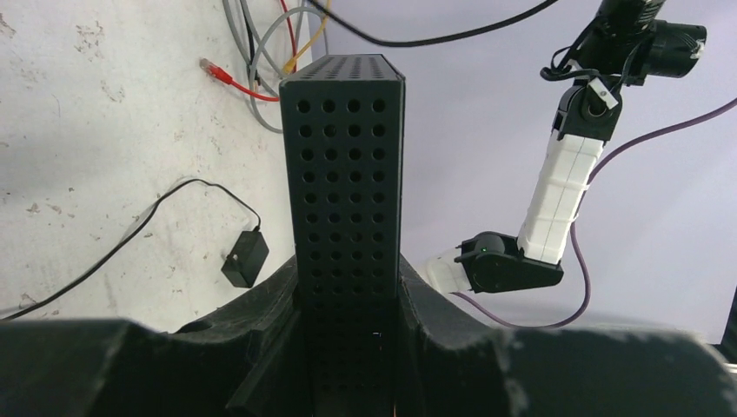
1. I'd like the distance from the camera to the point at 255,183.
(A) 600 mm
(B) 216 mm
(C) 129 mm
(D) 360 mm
(A)
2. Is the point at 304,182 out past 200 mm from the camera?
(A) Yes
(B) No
(B)
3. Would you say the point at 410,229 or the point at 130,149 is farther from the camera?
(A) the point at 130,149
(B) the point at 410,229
(B)
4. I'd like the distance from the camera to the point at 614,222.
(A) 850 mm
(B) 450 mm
(A)
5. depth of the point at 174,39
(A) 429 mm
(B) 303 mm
(A)
